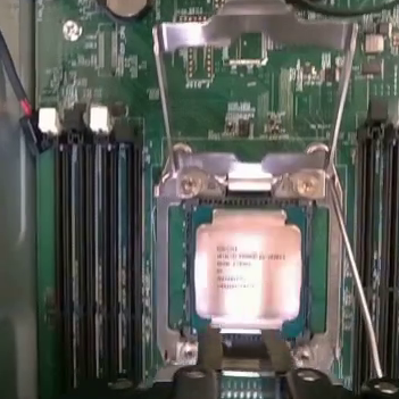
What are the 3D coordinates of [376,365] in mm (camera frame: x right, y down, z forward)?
(72, 67, 176)

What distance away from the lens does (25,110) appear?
0.598 ft

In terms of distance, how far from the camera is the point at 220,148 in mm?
189

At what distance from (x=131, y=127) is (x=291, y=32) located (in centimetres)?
7.0

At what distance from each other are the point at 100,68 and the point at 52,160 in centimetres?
4.4

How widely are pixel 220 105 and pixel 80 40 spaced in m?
0.066

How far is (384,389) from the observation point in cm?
9.9

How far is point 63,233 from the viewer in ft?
0.628

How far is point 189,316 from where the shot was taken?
0.616ft

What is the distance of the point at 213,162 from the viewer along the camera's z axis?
0.589 ft

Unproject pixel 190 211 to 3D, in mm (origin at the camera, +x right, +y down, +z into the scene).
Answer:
(-4, 5, 185)

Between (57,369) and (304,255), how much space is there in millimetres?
119

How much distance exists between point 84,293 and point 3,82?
0.300ft

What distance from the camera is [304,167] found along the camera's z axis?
0.591 feet

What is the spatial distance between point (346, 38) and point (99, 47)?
105 mm

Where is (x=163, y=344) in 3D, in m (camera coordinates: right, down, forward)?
(-0.016, 0.062, 0.190)

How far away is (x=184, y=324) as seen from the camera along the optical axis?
0.188m

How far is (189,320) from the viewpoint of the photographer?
0.615ft
